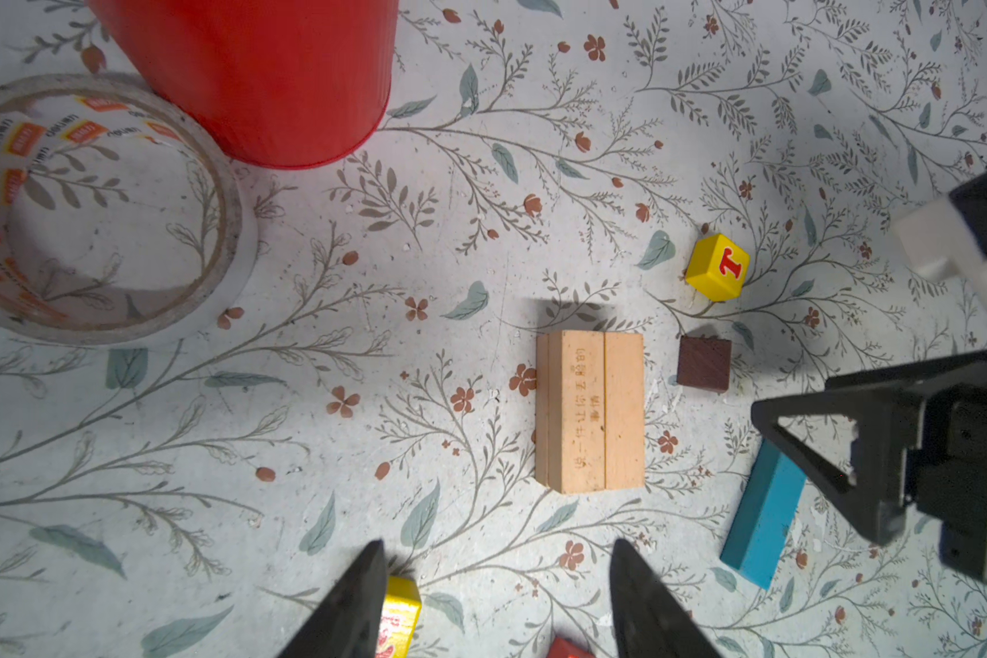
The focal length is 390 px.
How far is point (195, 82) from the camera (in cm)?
12.9
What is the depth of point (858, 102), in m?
0.333
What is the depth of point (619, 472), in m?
0.197
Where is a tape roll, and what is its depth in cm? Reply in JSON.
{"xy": [96, 206], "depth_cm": 15.6}
